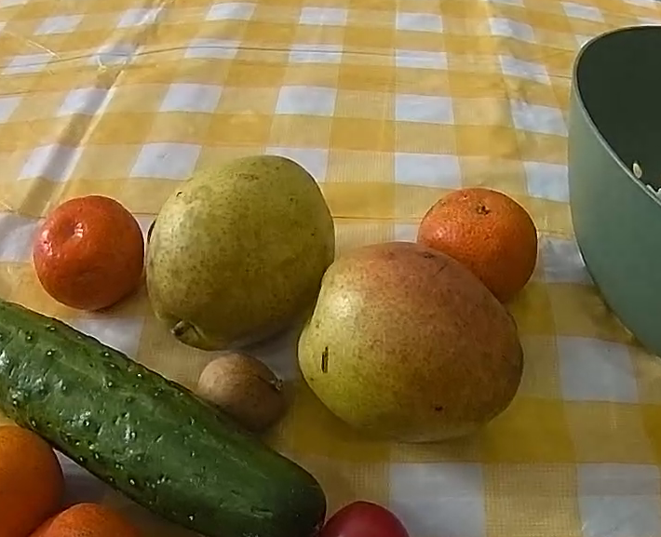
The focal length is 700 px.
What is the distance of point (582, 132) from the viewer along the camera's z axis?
22.1 cm

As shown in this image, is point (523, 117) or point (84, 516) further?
point (523, 117)

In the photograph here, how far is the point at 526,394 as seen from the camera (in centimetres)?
23.4

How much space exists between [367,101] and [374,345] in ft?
0.682

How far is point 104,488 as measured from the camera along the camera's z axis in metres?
0.206

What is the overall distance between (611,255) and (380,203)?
0.365 ft

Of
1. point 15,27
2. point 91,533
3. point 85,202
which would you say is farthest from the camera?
point 15,27

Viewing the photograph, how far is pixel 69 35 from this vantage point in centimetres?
43.0

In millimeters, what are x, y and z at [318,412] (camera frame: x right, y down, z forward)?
(-4, 48, 228)

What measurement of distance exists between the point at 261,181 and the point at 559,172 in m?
0.170

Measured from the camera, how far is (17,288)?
0.270m

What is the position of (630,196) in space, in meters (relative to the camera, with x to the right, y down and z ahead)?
(0.090, -0.024, 0.198)

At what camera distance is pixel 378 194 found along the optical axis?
30.9cm

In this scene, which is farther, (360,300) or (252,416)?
(252,416)

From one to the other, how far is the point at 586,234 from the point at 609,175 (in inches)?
1.60

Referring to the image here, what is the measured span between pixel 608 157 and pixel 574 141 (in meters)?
0.036

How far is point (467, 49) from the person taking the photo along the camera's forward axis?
41.0 centimetres

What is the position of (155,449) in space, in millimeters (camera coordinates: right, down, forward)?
(-49, 48, 183)

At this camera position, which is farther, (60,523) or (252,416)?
(252,416)

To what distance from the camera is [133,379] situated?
19.9 centimetres

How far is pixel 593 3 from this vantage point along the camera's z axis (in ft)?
1.592

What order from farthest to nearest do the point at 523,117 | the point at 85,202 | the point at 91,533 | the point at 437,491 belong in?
the point at 523,117
the point at 85,202
the point at 437,491
the point at 91,533

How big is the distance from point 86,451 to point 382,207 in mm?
166
